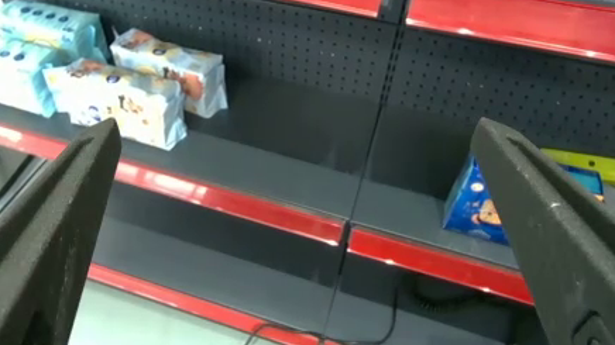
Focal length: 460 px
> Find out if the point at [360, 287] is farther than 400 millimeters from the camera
Yes
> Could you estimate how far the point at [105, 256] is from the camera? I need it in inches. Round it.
40 inches
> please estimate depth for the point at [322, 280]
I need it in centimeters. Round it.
103 centimeters
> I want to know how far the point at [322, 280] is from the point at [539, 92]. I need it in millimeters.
564 millimeters
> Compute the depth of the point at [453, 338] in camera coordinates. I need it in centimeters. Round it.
99 centimeters
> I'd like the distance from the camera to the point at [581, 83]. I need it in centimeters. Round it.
74 centimeters
